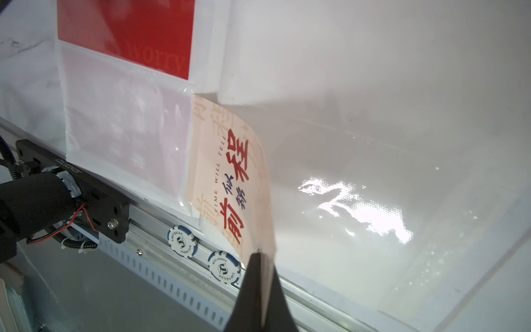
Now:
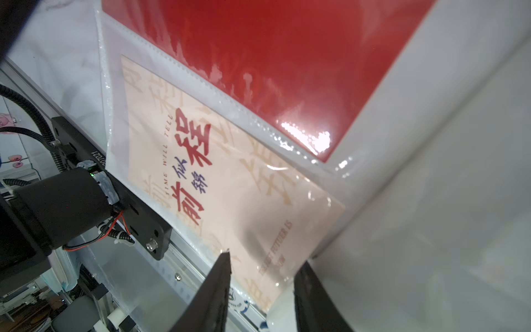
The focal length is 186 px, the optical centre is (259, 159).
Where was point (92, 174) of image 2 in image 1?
[55, 174]
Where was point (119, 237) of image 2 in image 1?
[83, 247]
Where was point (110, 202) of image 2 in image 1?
[73, 196]
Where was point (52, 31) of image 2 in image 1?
[23, 68]
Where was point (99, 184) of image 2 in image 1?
[62, 180]
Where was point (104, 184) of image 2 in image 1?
[67, 180]
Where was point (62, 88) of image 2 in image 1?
[28, 112]
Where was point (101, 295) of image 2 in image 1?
out of view
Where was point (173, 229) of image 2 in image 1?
[132, 203]
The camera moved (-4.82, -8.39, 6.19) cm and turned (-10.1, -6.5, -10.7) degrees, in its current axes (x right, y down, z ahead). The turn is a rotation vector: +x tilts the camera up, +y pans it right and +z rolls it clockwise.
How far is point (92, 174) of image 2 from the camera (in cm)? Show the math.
Same point in image 1: (55, 174)
Lens distortion: small
Without the rotation = (55, 174) rotated by (10.1, 6.5, 10.7) degrees = (97, 108)
Parallax in y = 108 - 174 = -66 px
Pixels from centre = 108 - 159 = -51 px
Depth = (focal length * move down - pixels from centre * move ahead) / parallax = (186 * (-8.39) - (-51) * 6.19) / (-66) = (-1560.54 - (-315.69)) / (-66) = -1244.85 / (-66) = 18.9 cm
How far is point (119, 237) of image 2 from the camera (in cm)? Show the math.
Same point in image 1: (83, 247)
Lens distortion: small, but non-square pixels can throw off triangulation
Depth ≈ 27.0 cm
